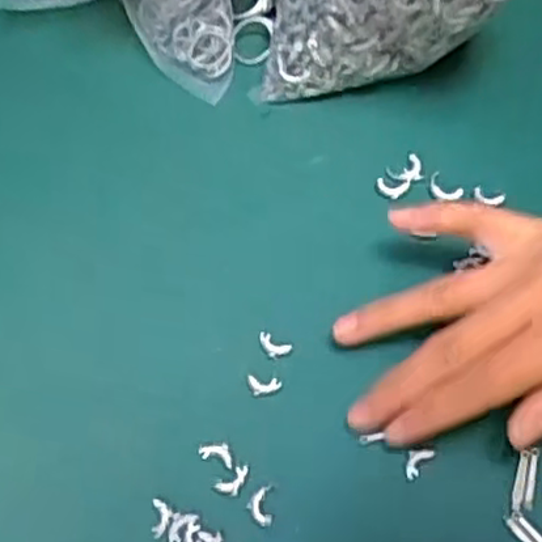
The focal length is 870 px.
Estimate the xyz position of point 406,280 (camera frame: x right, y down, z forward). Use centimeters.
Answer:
(5.8, 0.5, 36.6)

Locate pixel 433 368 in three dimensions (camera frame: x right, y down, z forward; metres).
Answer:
(0.061, 0.036, 0.317)

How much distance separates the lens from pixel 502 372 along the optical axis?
0.304m

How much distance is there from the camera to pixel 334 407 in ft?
1.107

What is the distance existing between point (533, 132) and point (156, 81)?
17.7 centimetres

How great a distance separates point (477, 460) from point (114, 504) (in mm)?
139

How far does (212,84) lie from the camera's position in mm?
422

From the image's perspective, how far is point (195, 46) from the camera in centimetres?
42.3

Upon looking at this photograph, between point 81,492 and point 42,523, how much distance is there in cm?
1.8

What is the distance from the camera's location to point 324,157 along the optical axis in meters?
0.398

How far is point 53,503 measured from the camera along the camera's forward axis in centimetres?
32.6

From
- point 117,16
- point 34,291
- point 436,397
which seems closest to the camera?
point 436,397

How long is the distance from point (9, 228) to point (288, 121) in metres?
0.135

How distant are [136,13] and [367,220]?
156mm

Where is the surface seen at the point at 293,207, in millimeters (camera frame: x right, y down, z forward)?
(11, -27, 391)

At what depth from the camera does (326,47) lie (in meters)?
0.390

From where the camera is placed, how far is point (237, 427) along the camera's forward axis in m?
0.335

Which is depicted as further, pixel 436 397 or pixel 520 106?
pixel 520 106

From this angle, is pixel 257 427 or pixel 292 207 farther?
pixel 292 207

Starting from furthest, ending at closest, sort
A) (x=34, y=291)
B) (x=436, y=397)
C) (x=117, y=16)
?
1. (x=117, y=16)
2. (x=34, y=291)
3. (x=436, y=397)

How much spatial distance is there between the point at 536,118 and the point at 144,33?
189 mm

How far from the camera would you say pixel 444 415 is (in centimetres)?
31.3

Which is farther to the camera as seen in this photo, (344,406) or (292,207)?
(292,207)
